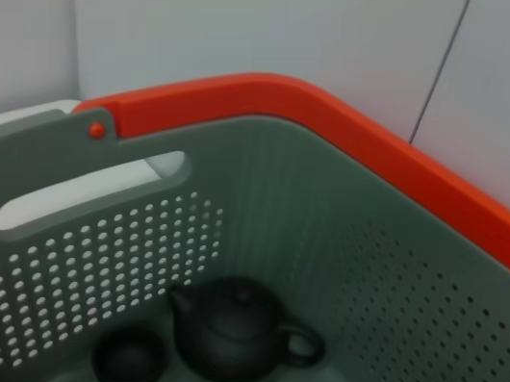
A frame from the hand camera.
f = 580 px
<question>I need the width of the black teapot. (in cm)</question>
<answer>The black teapot measures 8.3 centimetres across.</answer>
<question>What depth does the camera see the black teapot at? (in cm)</question>
<answer>Looking through the camera, the black teapot is about 38.8 centimetres away.</answer>
